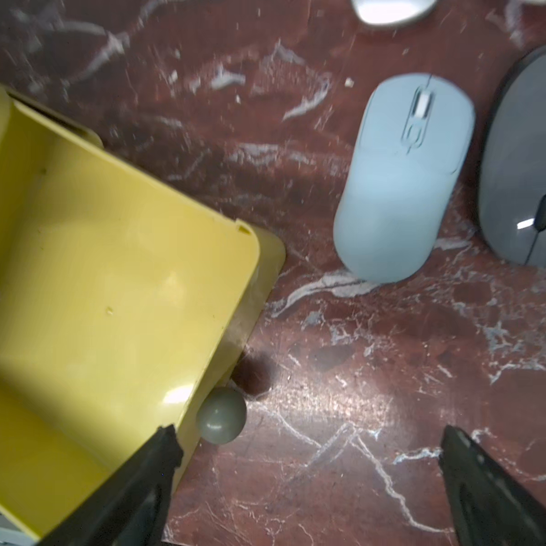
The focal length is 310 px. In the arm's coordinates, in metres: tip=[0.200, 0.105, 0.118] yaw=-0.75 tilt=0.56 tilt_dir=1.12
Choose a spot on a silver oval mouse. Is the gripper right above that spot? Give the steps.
Silver oval mouse: pixel (419, 116)
Going straight down, the gripper lands at: (338, 366)
Offset right in the image ≈ 0.045 m
Offset up in the image ≈ 0.129 m
Image right, in the arm's axes = (cos(yaw), sin(yaw)) = (cos(-0.75), sin(-0.75)) = (0.732, -0.682)
Image up, in the arm's axes = (-sin(yaw), cos(yaw)) = (0.682, 0.732)
Move = offset right × image right + offset up × image up = 0.045 × (0.732, -0.682) + 0.129 × (0.682, 0.732) = (0.121, 0.064) m
New position = tip + move = (0.200, 0.105) + (0.121, 0.064) = (0.321, 0.169) m
Length of the move = √(0.121² + 0.064²) = 0.137 m
Lined up (within 0.02 m)? 0.137 ≥ 0.02, so no
